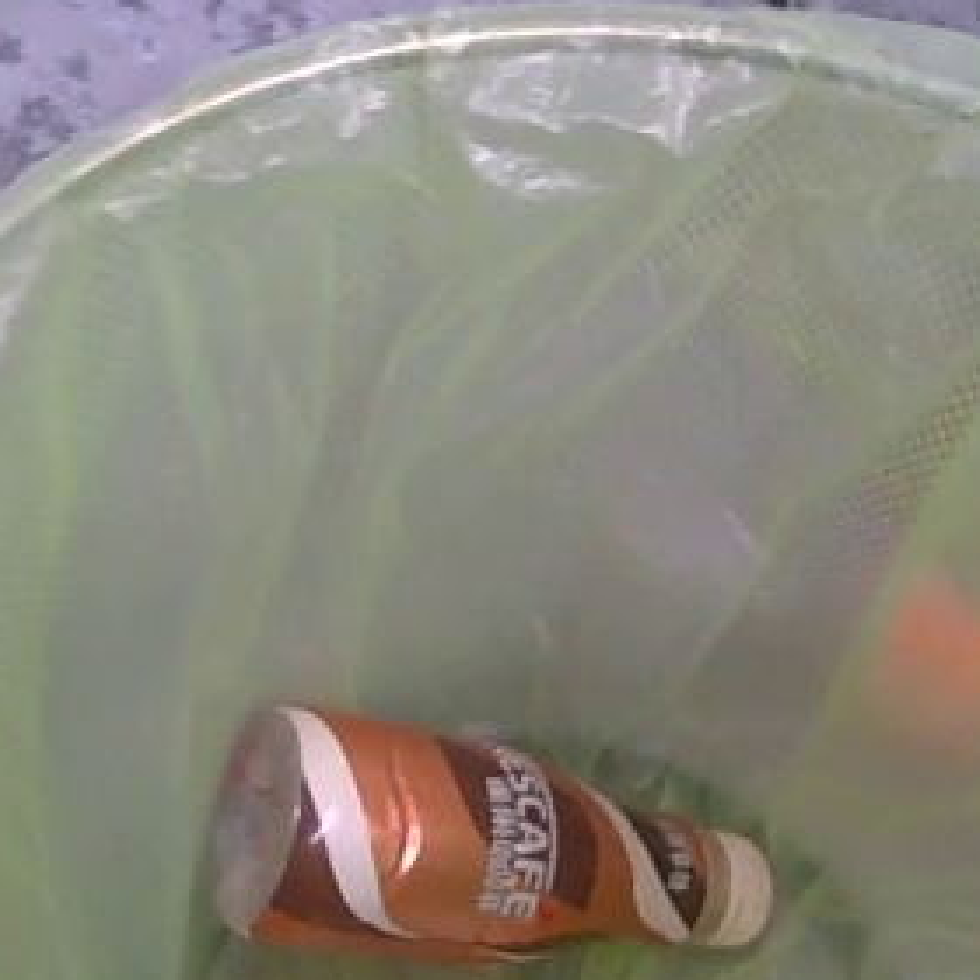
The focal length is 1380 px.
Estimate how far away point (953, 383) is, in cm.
29.1
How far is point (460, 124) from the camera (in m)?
0.276
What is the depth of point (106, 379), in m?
0.253
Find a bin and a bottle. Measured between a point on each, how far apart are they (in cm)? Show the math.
Bin: at (575, 372), depth ≈ 32.0 cm
Bottle: at (365, 834), depth ≈ 33.6 cm
Offset across the image ≈ 12.4 cm
Depth offset = 33.6 − 32.0 = 1.6 cm
Total distance = √(offset across the image² + depth offset²) = √(12.4² + 1.6²) = 12.5 cm
